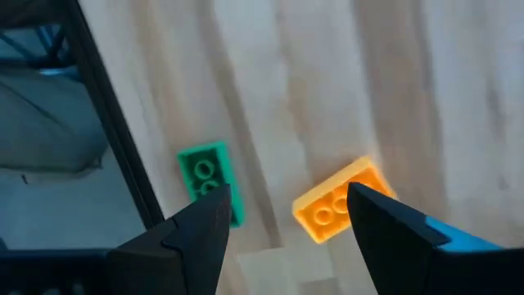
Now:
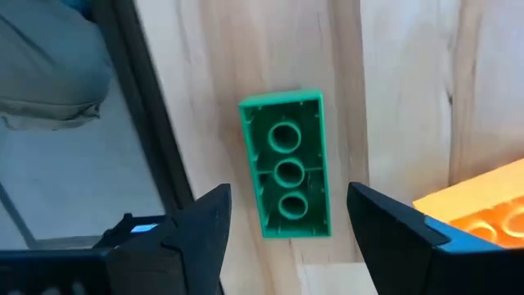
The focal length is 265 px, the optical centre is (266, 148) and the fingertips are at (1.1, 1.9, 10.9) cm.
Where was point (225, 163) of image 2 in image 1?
[180, 190]
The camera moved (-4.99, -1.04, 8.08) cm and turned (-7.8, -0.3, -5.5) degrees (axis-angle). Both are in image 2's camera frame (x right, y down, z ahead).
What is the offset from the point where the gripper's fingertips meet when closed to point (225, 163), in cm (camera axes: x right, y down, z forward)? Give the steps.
Same point in image 1: (180, 190)
Lens distortion: small
Corrected for the turn = (180, 190) rotated by (7.8, 0.3, 5.5) degrees = (181, 145)
Disparity in x = 181 - 225 = -44 px
Pixels from centre = 181 - 266 = -85 px
Depth = (focal length · move right - pixels from centre · move ahead) / disparity = (265 · (-4.99) - (-85) · 8.08) / (-44) = (-1322.35 - (-686.8)) / (-44) = -635.55 / (-44) = 14.4 cm
Right of the camera = (x - centre x) · depth / focal length = (225 - 266) · 14.4 / 265 = -2.2 cm
Down from the camera = (y - centre y) · depth / focal length = (163 - 148) · 14.4 / 265 = 0.8 cm
From the fingertips = (right, down, depth) - fingertips = (-2.2, 0.8, 14.4) - (1.1, 1.9, 10.9) = (-3.3, -1.1, 3.5) cm
Between the fingers? no
